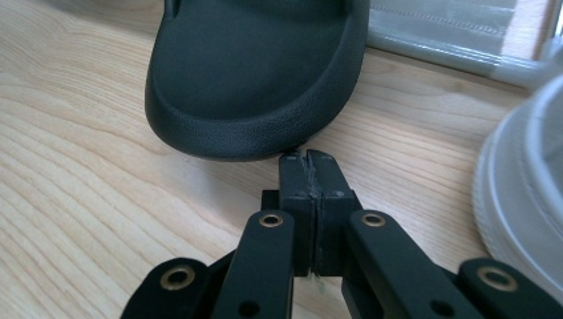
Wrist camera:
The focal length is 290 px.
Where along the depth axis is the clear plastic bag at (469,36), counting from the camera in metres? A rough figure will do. Somewhere near 0.15 meters.
